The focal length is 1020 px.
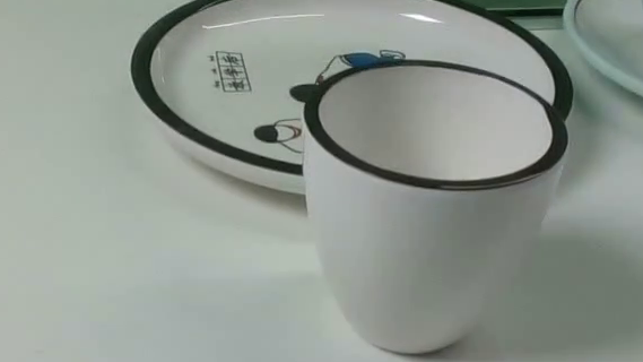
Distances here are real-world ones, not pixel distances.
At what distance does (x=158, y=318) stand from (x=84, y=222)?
62 mm

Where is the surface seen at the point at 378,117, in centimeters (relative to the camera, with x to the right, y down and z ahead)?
(1.8, -2.0, 32.8)

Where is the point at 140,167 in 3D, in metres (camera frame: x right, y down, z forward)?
(-0.072, -0.005, 0.408)

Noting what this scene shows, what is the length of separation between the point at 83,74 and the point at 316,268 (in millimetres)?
175

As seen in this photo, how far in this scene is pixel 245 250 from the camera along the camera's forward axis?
366mm

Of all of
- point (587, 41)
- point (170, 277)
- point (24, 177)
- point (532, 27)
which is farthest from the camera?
point (532, 27)

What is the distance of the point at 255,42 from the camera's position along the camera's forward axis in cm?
49.5

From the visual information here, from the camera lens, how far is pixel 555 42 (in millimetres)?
532

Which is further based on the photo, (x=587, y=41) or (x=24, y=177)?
(x=587, y=41)

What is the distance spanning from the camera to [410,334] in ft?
1.02

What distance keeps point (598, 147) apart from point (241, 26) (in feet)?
0.58

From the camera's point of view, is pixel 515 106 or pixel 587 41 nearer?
pixel 515 106

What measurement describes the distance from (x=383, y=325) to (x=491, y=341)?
0.141 feet

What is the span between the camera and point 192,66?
1.532 feet

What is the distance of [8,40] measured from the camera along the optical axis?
49.5cm

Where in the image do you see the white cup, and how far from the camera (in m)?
(426, 230), 0.276 m

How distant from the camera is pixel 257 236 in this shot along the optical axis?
1.228 feet

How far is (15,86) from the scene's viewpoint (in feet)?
1.50
